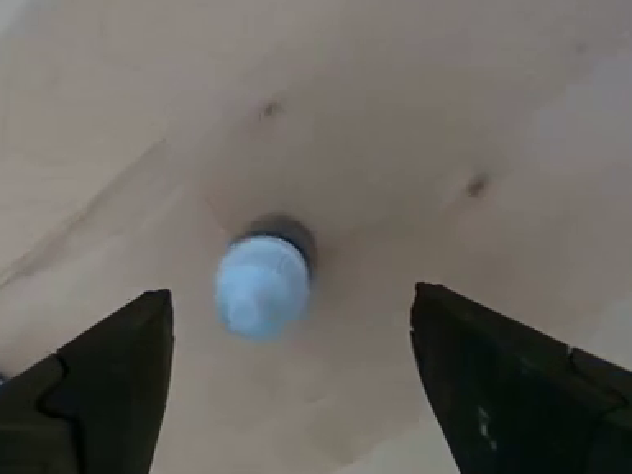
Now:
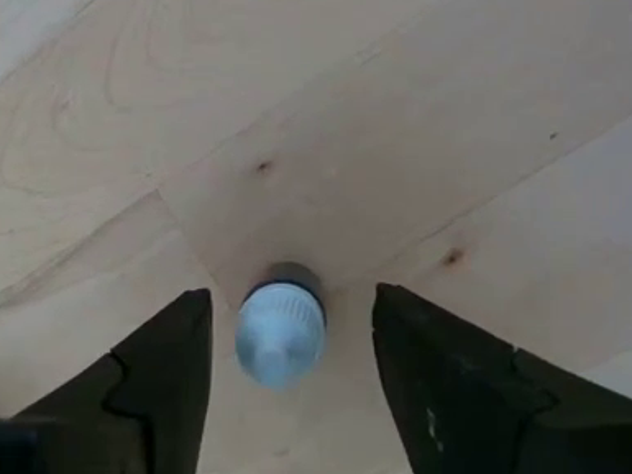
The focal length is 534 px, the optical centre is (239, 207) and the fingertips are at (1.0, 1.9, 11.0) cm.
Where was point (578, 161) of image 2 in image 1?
[601, 79]
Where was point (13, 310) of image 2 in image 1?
[31, 278]
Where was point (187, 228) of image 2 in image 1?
[195, 181]
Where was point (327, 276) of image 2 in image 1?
[336, 221]
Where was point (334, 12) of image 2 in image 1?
out of view
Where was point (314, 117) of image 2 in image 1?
[316, 53]
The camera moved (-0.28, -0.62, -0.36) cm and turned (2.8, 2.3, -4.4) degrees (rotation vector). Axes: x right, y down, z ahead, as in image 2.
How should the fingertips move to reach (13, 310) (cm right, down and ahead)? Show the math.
Match in image 1: (31, 278)
Lens distortion: small
Corrected for the turn = (31, 278) rotated by (-2.8, -2.3, 4.4) degrees = (-2, 289)
Parallax in y = 289 - 310 = -21 px
Pixels from centre = 289 - 207 = 82 px
Depth = (focal length × move down - pixels from centre × move ahead) / parallax = (534 × (-0.62) - 82 × (-0.36)) / (-21) = (-331.08 - (-29.52)) / (-21) = -301.56 / (-21) = 14.4 cm
Right of the camera = (x - centre x) × depth / focal length = (13 - 239) × 14.4 / 534 = -6.1 cm
Down from the camera = (y - centre y) × depth / focal length = (310 - 207) × 14.4 / 534 = 2.8 cm
From the fingertips = (right, down, depth) - fingertips = (-6.1, 2.8, 14.4) - (1.0, 1.9, 11.0) = (-7.1, 0.9, 3.4) cm
Between the fingers? no
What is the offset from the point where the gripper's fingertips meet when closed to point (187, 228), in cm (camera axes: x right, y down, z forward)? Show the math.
Match in image 1: (195, 181)
Lens distortion: small
Corrected for the turn = (195, 181) rotated by (-2.8, -2.3, 4.4) degrees = (175, 203)
Parallax in y = 203 - 228 = -25 px
Pixels from centre = 203 - 207 = -4 px
Depth = (focal length × move down - pixels from centre × move ahead) / parallax = (534 × (-0.62) - (-4) × (-0.36)) / (-25) = (-331.08 - 1.44) / (-25) = -332.52 / (-25) = 13.3 cm
Right of the camera = (x - centre x) × depth / focal length = (187 - 239) × 13.3 / 534 = -1.3 cm
Down from the camera = (y - centre y) × depth / focal length = (228 - 207) × 13.3 / 534 = 0.5 cm
From the fingertips = (right, down, depth) - fingertips = (-1.3, 0.5, 13.3) - (1.0, 1.9, 11.0) = (-2.3, -1.4, 2.3) cm
Between the fingers? no
